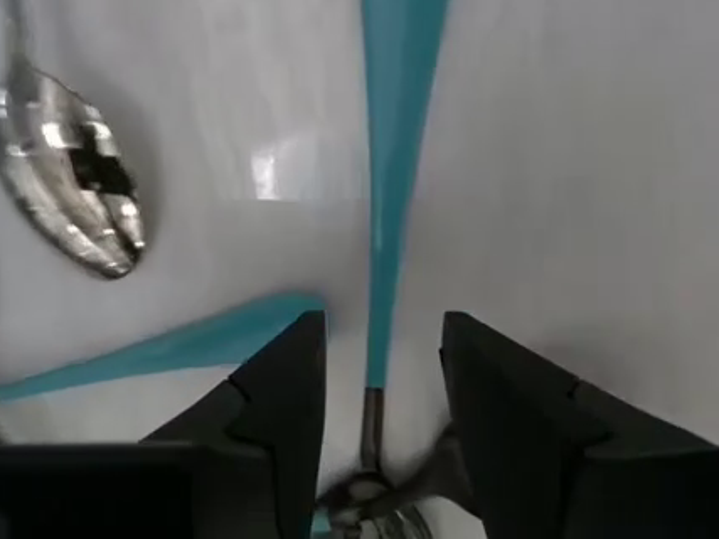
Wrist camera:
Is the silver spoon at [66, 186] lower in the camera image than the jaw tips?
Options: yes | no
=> no
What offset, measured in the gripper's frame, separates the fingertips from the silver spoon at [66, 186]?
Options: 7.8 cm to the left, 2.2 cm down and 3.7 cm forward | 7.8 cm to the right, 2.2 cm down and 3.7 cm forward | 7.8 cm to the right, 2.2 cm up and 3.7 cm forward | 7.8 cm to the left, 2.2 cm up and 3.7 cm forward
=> 7.8 cm to the left, 2.2 cm up and 3.7 cm forward
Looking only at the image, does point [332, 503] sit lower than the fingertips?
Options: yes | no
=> yes
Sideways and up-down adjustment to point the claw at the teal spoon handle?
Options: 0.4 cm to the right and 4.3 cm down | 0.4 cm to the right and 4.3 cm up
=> 0.4 cm to the right and 4.3 cm up
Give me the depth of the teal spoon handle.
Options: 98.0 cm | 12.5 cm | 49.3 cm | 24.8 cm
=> 12.5 cm
